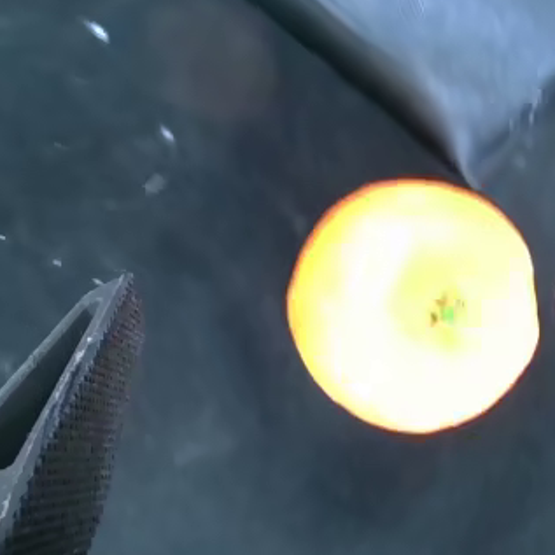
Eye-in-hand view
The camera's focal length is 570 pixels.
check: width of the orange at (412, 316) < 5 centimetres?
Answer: Nope.
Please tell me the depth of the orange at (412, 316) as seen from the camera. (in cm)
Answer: About 15 centimetres.
